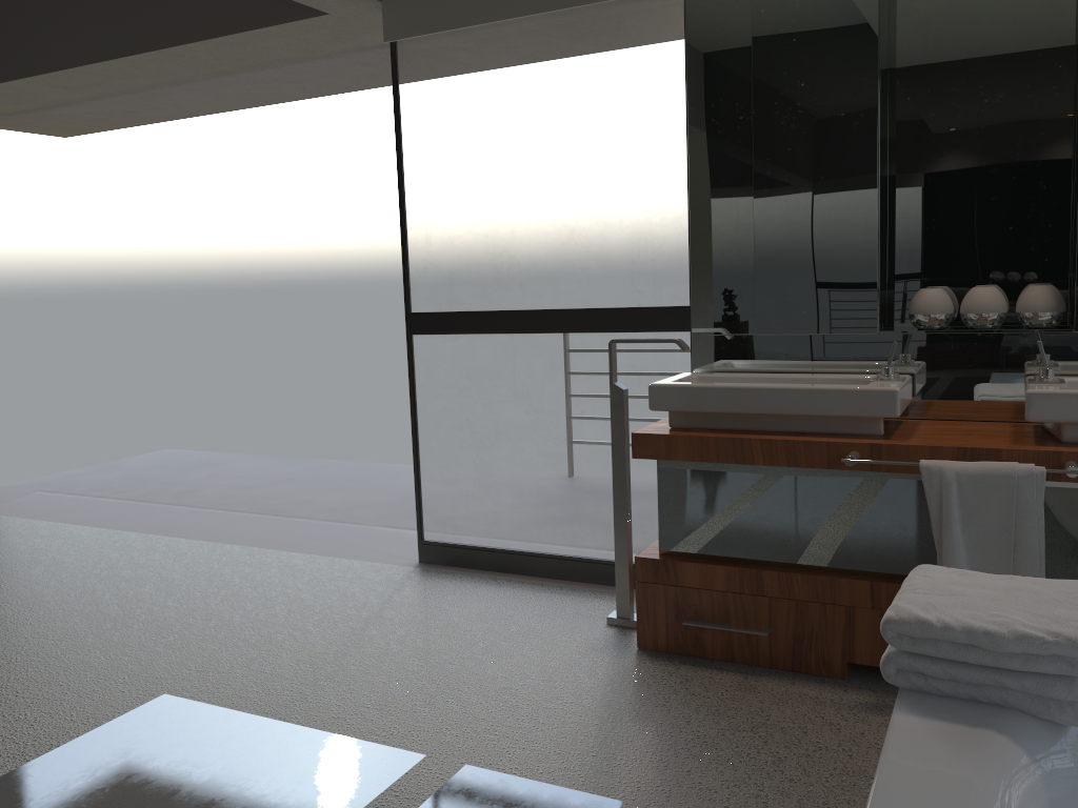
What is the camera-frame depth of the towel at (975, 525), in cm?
242.7
